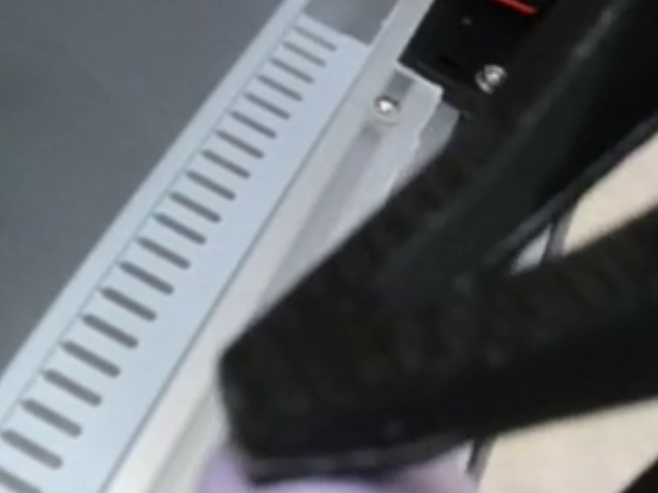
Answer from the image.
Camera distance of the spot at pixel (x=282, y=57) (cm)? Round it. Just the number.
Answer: 42
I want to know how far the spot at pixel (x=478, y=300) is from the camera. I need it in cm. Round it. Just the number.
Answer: 9
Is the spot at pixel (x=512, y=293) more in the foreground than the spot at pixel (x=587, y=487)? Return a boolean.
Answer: true
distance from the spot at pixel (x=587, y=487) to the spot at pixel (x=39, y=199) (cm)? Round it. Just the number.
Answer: 19
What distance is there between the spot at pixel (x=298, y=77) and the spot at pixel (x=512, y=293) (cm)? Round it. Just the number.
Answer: 33
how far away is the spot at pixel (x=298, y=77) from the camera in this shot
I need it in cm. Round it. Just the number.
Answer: 41
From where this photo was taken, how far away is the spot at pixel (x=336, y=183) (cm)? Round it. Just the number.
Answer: 39
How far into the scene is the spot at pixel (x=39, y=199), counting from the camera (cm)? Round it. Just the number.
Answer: 35
